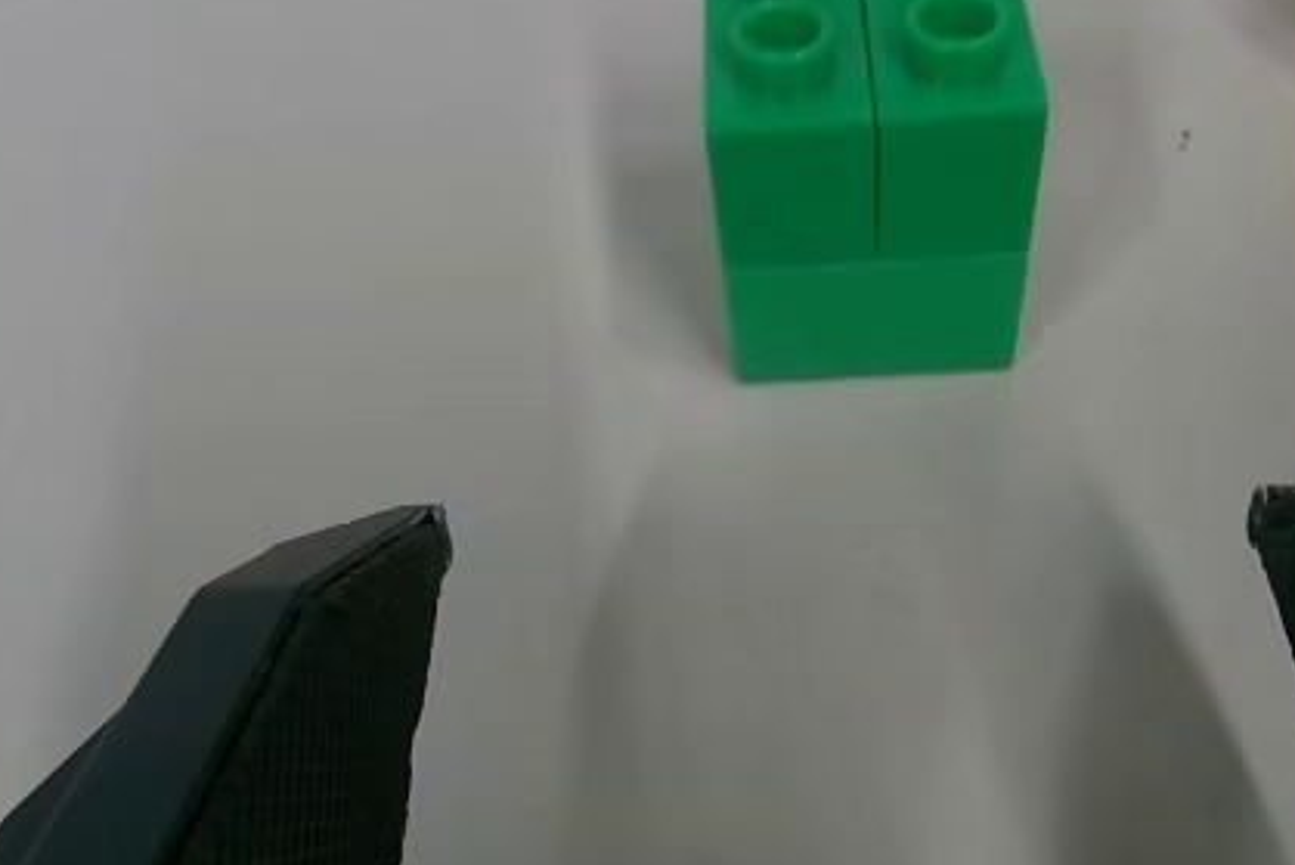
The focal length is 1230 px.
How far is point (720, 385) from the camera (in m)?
0.139
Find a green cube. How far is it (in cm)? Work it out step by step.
Position in the image: (955, 69)
Endpoints: (874, 80), (1038, 67)
Size in pixels = √((1038 - 874)² + (80 - 67)²) = 165 px
Real size ≈ 1.5 cm
Distance from the camera = focal length · real size / size in pixels = 1230 · 1.5 / 165 = 11.2 cm
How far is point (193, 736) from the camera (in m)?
0.063
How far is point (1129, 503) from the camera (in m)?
0.127
